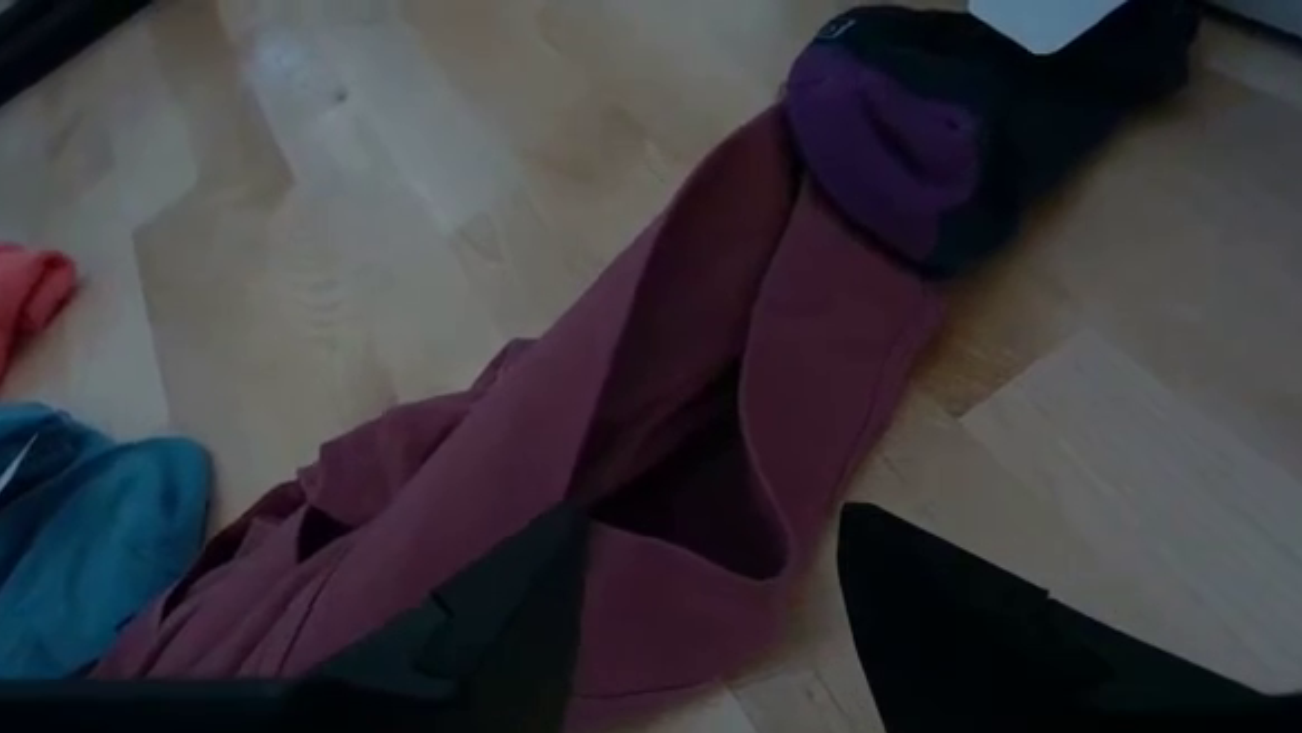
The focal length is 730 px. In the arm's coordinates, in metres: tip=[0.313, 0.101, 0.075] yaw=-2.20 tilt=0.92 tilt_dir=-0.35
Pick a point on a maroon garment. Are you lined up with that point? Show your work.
Maroon garment: pixel (691, 410)
Going straight down, the gripper lands at: (791, 632)
Gap right in the image ≈ -0.015 m
Gap up in the image ≈ 0.047 m
Image right, in the arm's axes = (cos(yaw), sin(yaw)) = (cos(-2.20), sin(-2.20)) = (-0.589, -0.808)
Image up, in the arm's axes = (-sin(yaw), cos(yaw)) = (0.808, -0.589)
Move = gap right × image right + gap up × image up = -0.015 × (-0.589, -0.808) + 0.047 × (0.808, -0.589) = (0.047, -0.016) m
New position = tip + move = (0.313, 0.101) + (0.047, -0.016) = (0.360, 0.085) m
Length of the move = √(0.047² + (-0.016)²) = 0.050 m
Lined up (within 0.02 m)? 0.050 ≥ 0.02, so no
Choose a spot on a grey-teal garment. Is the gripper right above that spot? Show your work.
Grey-teal garment: pixel (85, 537)
Going straight down, the gripper lands at: (791, 632)
Gap right in the image ≈ -0.228 m
Gap up in the image ≈ 0.042 m
Image right, in the arm's axes = (cos(yaw), sin(yaw)) = (cos(-2.20), sin(-2.20)) = (-0.589, -0.808)
Image up, in the arm's axes = (-sin(yaw), cos(yaw)) = (0.808, -0.589)
Move = gap right × image right + gap up × image up = -0.228 × (-0.589, -0.808) + 0.042 × (0.808, -0.589) = (0.168, 0.159) m
New position = tip + move = (0.313, 0.101) + (0.168, 0.159) = (0.481, 0.260) m
Length of the move = √(0.168² + 0.159²) = 0.231 m
Lined up (within 0.02 m)? 0.231 ≥ 0.02, so no
